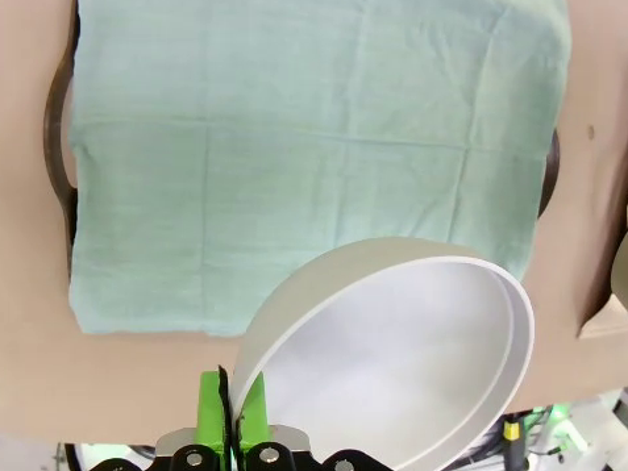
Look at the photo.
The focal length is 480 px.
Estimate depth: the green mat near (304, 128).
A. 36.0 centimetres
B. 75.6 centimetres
A. 36.0 centimetres
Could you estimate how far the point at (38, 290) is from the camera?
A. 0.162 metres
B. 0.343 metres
B. 0.343 metres
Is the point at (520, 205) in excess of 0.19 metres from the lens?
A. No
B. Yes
B. Yes
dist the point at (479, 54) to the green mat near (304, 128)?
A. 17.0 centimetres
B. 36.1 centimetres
A. 17.0 centimetres
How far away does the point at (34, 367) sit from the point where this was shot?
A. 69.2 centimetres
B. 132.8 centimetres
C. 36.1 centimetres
C. 36.1 centimetres
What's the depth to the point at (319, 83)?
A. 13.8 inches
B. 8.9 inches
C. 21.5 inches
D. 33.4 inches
A. 13.8 inches
